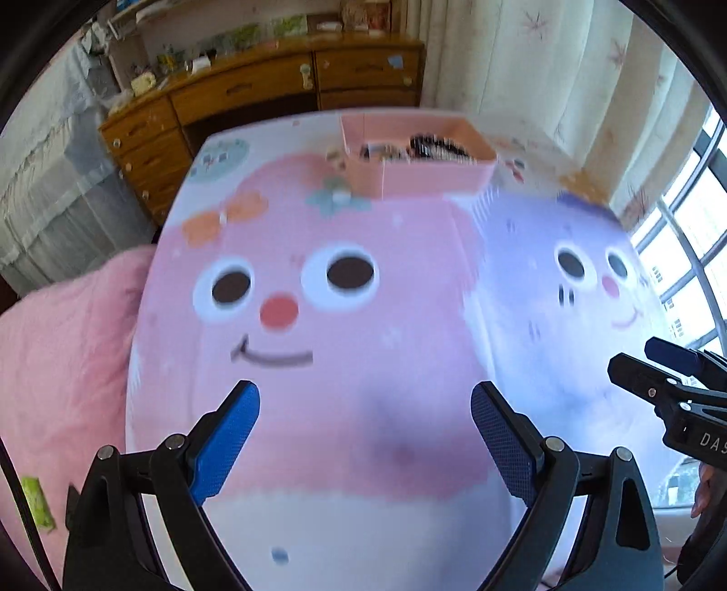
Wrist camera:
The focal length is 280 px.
* **depth reading for pixel (243,359):** 8.3 inches
* **depth reading for pixel (411,477):** 6.7 inches
* **depth reading for pixel (356,434):** 7.3 inches
* **depth reading for pixel (237,501):** 6.3 inches
